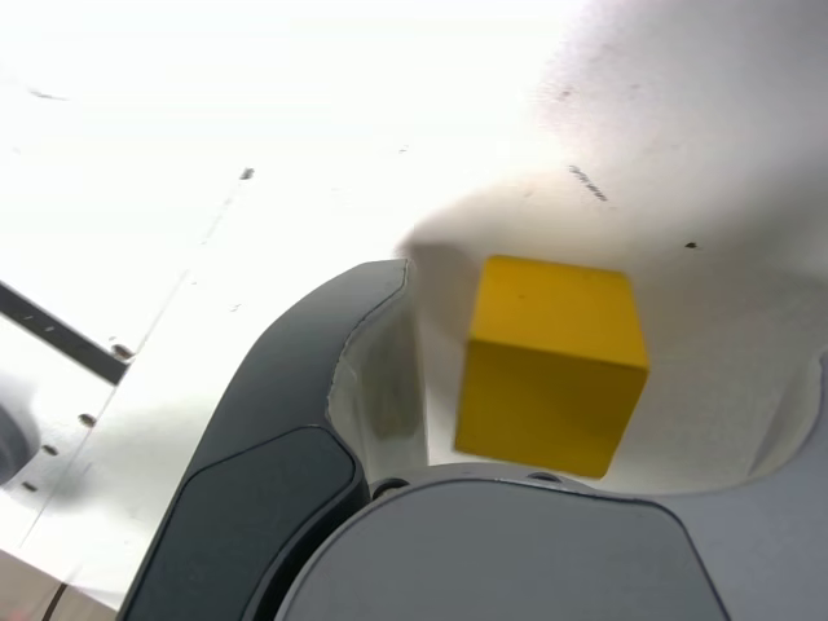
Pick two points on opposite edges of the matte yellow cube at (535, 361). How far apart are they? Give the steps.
Actual span ≈ 4.0 cm
Endpoints: (467, 348), (645, 382)
Apparent span = sqrt((645 - 467)^2 + (382 - 348)^2) = 181 px
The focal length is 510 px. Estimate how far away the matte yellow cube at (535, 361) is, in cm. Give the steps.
Depth = focal length * actual span / apparent span = 510 * 4.0 / 181 = 11.3 cm
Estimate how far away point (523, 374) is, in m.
0.116
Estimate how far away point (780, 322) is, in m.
0.137
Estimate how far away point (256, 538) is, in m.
0.062
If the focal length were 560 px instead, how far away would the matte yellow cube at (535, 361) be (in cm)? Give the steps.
Depth = focal length * actual span / apparent span = 560 * 4.0 / 181 = 12.4 cm
